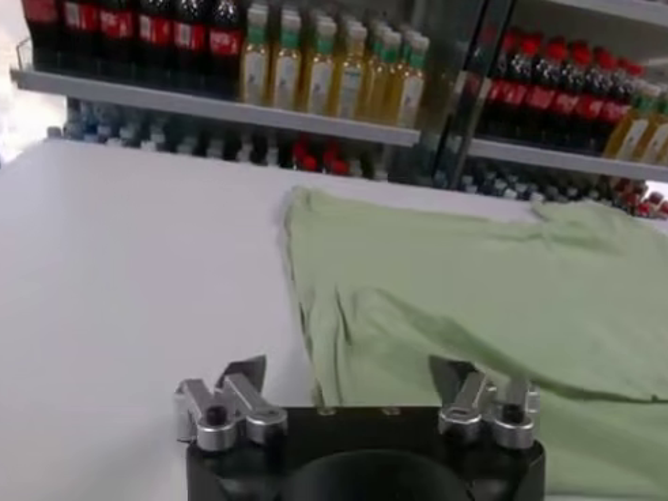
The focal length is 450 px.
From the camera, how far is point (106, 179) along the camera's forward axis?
0.442 m

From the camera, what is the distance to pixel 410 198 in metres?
0.545

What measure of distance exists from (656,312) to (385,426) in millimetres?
391

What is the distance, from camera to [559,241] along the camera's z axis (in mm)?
521

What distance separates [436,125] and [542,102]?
0.298m

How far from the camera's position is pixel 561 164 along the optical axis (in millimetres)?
1166

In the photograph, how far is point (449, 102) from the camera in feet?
3.206

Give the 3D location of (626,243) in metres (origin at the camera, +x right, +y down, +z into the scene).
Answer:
(0.361, -0.009, 0.559)

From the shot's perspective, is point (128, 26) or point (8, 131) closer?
point (128, 26)

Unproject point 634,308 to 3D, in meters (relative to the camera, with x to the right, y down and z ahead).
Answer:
(0.288, 0.055, 0.433)

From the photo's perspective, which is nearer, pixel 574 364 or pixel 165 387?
pixel 165 387

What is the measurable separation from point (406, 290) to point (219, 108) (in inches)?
29.60

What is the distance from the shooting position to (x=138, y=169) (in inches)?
18.56

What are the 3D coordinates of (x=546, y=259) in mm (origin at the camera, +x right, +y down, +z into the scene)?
(225, 10, 481)

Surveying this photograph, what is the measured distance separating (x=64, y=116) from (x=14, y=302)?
4.591ft

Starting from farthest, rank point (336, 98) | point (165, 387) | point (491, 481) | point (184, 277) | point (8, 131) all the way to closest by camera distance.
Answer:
point (8, 131)
point (336, 98)
point (184, 277)
point (165, 387)
point (491, 481)

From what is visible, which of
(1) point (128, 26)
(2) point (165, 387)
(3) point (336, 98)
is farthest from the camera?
(3) point (336, 98)

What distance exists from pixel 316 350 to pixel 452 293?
15.2cm

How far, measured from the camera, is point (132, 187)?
17.29 inches

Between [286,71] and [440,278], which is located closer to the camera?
[440,278]

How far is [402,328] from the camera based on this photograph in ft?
1.078

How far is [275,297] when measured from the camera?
0.339 m

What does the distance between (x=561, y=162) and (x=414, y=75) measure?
45.8 cm
